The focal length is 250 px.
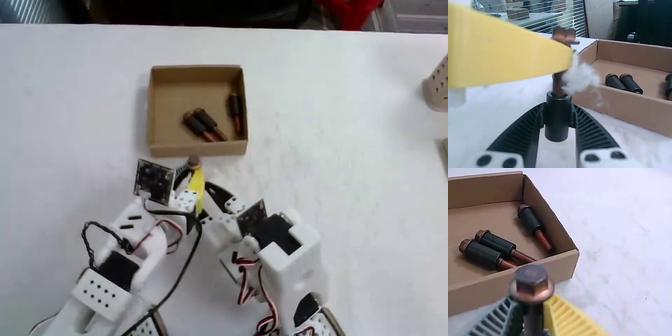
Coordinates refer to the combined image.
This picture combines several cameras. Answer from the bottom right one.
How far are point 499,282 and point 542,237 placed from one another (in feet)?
0.269

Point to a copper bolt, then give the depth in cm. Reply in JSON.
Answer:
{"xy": [531, 280], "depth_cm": 10.9}

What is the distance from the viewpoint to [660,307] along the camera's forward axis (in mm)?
255

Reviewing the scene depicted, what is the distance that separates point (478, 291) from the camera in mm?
205

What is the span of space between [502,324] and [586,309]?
149mm

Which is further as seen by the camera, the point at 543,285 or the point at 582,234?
the point at 582,234

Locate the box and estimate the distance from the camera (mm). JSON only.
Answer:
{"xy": [473, 299], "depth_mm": 210}

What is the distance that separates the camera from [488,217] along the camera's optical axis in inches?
11.63

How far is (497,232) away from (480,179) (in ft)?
0.214

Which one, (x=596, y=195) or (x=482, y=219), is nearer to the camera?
(x=482, y=219)

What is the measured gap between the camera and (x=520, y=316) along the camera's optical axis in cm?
11.3

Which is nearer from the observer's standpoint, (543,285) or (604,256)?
(543,285)

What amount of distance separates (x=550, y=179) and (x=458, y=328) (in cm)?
24.9

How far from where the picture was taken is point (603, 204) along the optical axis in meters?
0.354

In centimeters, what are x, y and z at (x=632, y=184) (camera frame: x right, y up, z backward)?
(11.3, 10.5, -40.2)

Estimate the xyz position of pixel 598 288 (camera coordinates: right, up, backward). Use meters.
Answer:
(0.039, -0.037, -0.257)

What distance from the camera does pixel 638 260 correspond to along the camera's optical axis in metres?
0.293

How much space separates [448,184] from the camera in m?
0.274

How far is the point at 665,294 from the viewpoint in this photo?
266mm
